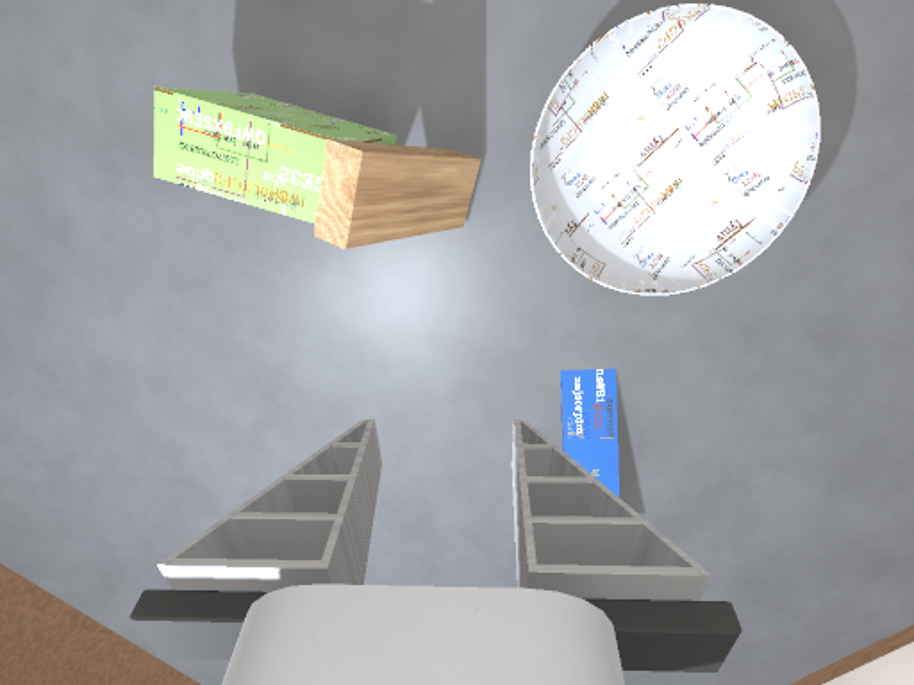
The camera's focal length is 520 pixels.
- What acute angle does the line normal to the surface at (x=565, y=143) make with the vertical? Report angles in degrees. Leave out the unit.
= 31
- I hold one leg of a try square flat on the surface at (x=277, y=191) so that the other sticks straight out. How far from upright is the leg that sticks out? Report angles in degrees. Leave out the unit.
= 0
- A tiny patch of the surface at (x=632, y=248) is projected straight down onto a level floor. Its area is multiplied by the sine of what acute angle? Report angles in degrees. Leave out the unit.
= 61
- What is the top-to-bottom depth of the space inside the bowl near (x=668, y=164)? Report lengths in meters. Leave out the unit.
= 0.04
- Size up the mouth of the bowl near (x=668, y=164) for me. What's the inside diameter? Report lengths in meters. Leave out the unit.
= 0.16
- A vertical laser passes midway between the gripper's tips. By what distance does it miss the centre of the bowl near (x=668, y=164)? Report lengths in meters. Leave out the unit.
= 0.12
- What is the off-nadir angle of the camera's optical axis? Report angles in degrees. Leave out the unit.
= 25
